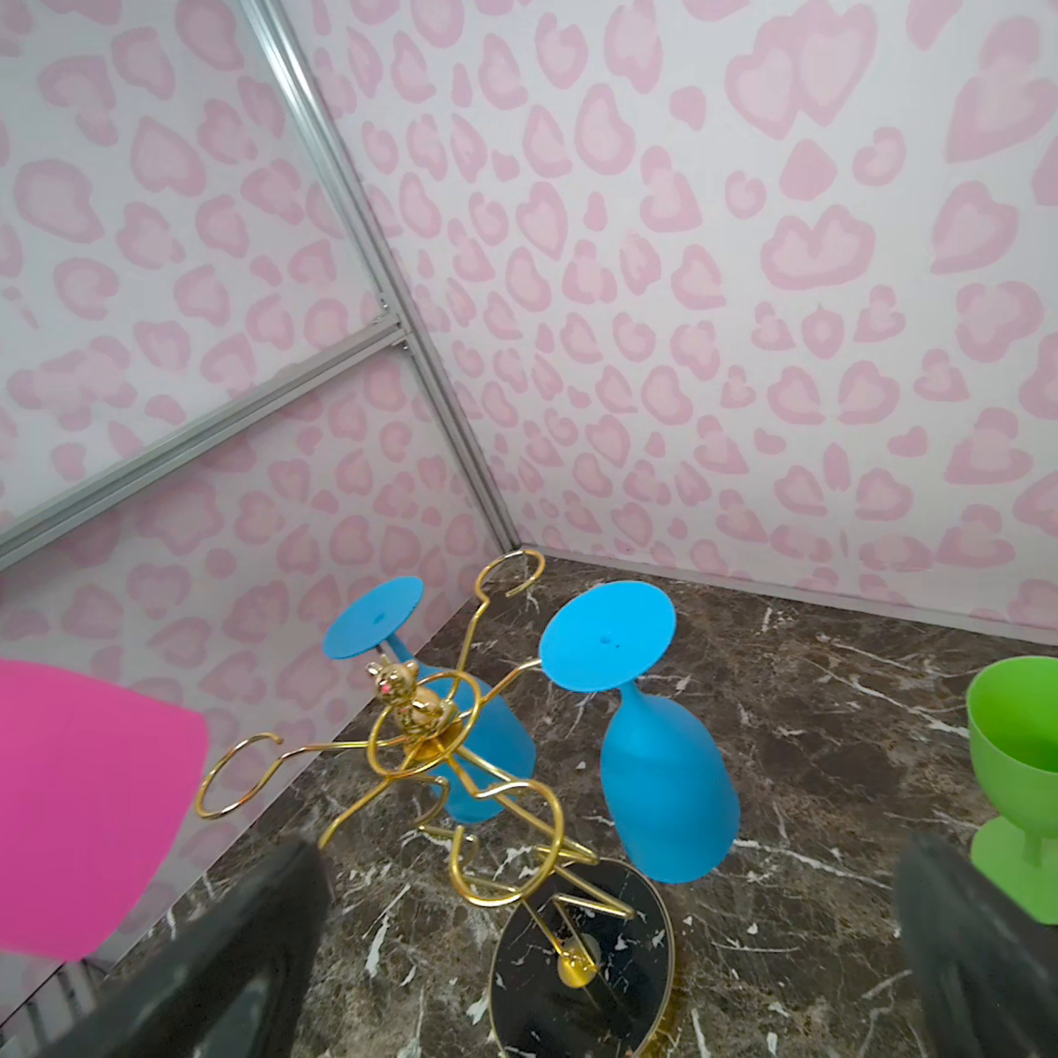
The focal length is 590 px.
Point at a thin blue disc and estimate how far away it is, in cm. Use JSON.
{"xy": [607, 637], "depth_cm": 31.8}
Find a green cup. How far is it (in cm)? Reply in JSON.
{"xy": [1054, 721], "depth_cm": 38.6}
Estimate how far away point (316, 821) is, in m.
0.70
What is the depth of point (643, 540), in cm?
89.1
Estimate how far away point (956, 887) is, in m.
0.08
